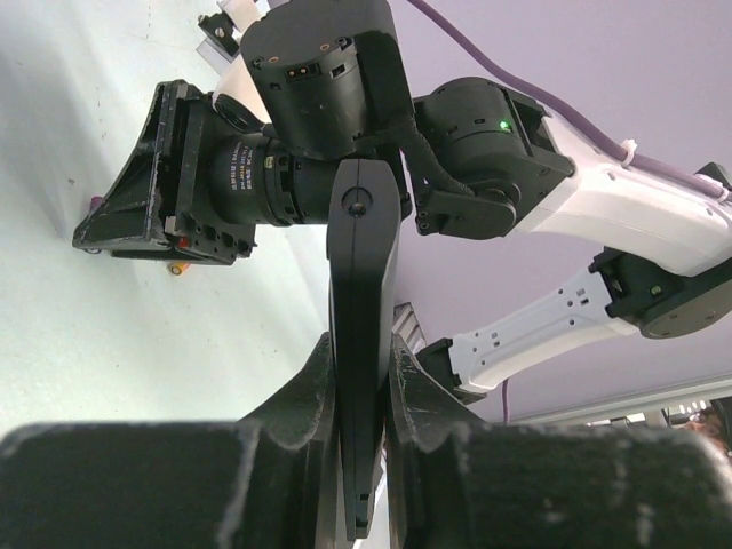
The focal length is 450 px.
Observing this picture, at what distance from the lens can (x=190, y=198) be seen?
253mm

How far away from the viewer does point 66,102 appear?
1.085 feet

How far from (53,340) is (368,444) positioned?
24.5 centimetres

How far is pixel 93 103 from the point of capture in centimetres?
35.3

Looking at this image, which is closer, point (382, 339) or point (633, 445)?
point (633, 445)

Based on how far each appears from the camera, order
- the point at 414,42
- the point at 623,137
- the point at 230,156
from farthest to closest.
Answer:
the point at 414,42, the point at 623,137, the point at 230,156

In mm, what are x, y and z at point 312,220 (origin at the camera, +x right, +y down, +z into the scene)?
(-34, -35, 269)

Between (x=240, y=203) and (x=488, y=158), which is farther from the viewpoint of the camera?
(x=240, y=203)

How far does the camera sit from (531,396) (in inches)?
33.35

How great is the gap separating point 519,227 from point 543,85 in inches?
21.72

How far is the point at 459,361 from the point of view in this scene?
51.6 cm

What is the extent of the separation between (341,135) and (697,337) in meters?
0.775

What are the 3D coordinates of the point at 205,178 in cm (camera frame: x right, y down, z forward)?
(-9.7, -5.8, 26.2)

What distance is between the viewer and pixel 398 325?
79.5 centimetres

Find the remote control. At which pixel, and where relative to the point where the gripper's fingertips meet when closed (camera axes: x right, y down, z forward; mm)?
(365, 241), offset (1, -25, -64)

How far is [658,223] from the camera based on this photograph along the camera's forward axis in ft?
0.980

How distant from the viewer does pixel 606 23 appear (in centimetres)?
66.6

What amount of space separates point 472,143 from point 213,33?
0.193 metres
